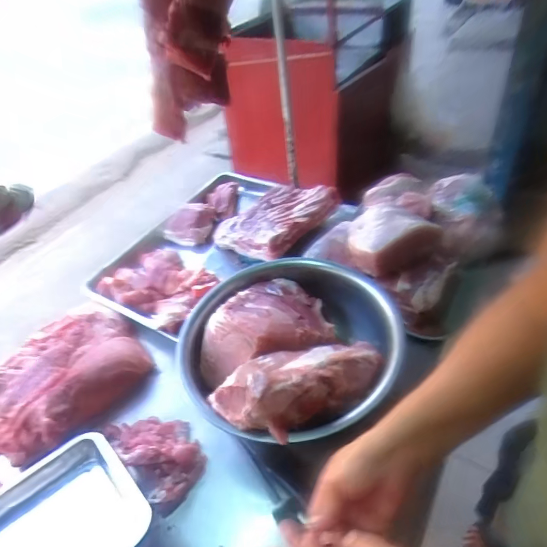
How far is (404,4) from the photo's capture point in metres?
2.05

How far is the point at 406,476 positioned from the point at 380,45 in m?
2.05

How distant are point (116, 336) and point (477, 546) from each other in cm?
105.2

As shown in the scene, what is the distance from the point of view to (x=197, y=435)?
2.330ft

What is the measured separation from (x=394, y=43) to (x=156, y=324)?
6.500 ft

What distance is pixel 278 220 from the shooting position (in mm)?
1014

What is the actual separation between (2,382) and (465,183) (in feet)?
3.51

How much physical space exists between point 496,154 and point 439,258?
0.94m

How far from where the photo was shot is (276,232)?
957 millimetres

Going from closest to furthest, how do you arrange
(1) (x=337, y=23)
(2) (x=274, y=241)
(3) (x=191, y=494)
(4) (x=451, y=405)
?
(4) (x=451, y=405) → (3) (x=191, y=494) → (2) (x=274, y=241) → (1) (x=337, y=23)

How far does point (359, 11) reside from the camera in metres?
1.71

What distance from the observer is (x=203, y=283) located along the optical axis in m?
0.93

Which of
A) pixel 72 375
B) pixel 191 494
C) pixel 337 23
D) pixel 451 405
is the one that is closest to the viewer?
pixel 451 405

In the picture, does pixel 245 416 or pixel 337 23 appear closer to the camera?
pixel 245 416

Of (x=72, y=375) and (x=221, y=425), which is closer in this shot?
(x=221, y=425)

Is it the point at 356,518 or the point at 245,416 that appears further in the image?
the point at 245,416

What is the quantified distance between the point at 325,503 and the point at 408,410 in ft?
0.40

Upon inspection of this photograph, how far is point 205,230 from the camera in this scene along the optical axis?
109.4 centimetres

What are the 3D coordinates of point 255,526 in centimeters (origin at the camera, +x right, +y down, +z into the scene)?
(-2.7, 37.9, 61.0)

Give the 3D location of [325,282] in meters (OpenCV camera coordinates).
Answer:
(0.106, 0.018, 0.820)

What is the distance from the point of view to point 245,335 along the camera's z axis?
674mm

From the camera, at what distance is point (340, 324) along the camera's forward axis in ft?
2.60

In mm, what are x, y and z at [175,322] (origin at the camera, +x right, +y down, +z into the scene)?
(-202, 101, 835)
